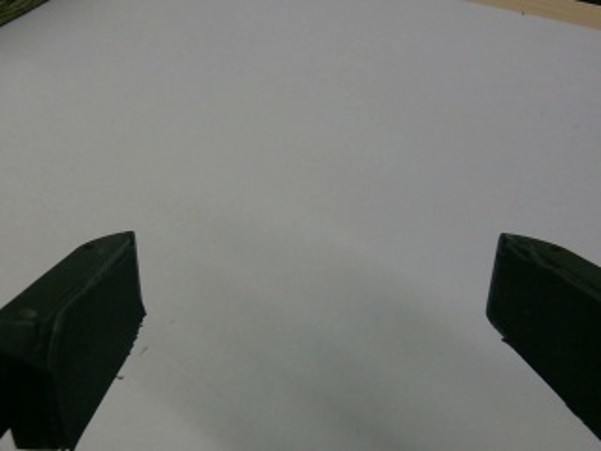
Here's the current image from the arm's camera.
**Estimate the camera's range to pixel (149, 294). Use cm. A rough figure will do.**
21cm

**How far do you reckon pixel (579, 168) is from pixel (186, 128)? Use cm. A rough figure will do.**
25cm

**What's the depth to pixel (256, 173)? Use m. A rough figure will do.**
0.25m

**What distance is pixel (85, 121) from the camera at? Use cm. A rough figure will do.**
28cm

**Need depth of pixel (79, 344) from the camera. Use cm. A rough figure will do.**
6cm

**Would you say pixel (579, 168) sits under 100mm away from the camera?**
no

